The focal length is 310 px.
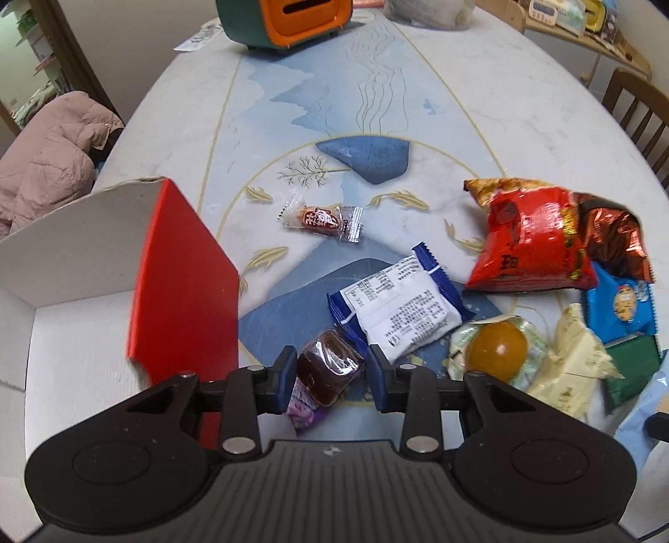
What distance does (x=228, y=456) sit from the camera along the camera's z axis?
0.184ft

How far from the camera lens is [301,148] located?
286 millimetres

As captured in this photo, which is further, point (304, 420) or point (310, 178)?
point (310, 178)

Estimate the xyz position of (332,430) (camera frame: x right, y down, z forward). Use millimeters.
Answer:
(1, 92, 175)

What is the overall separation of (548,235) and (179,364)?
0.706ft

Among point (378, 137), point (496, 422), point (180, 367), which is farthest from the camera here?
point (378, 137)

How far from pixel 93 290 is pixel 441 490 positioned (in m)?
0.295

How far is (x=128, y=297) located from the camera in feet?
0.748

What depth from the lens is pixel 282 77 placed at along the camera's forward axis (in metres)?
0.363

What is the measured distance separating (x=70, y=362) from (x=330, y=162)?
30.9 cm

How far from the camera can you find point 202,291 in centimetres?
16.1

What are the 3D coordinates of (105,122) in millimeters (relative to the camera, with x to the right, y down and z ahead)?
(-663, -461, 656)

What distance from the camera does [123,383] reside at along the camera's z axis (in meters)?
0.196

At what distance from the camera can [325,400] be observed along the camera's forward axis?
0.150m

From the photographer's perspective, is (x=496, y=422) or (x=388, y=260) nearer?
(x=496, y=422)

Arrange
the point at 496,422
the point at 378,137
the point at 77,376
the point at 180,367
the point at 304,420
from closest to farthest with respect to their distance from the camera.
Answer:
the point at 496,422
the point at 180,367
the point at 304,420
the point at 77,376
the point at 378,137

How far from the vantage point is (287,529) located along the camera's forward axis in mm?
39

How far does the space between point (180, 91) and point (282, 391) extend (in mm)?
495

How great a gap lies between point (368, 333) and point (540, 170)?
0.246m

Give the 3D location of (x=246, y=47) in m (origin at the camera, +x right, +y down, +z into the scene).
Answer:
(-0.153, -0.421, 0.442)

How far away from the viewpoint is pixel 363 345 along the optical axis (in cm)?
18.3

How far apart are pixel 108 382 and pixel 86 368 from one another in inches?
1.36

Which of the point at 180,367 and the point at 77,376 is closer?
the point at 180,367
